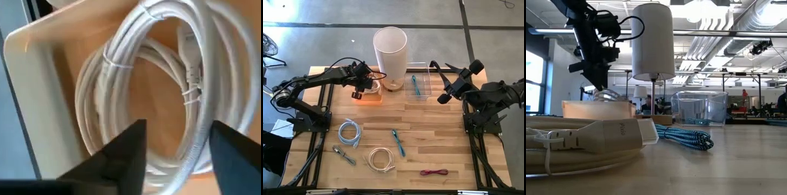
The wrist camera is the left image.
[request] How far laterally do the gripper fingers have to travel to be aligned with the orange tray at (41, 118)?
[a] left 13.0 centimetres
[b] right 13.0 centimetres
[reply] a
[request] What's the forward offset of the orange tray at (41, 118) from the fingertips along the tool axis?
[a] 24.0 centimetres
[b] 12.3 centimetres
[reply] b
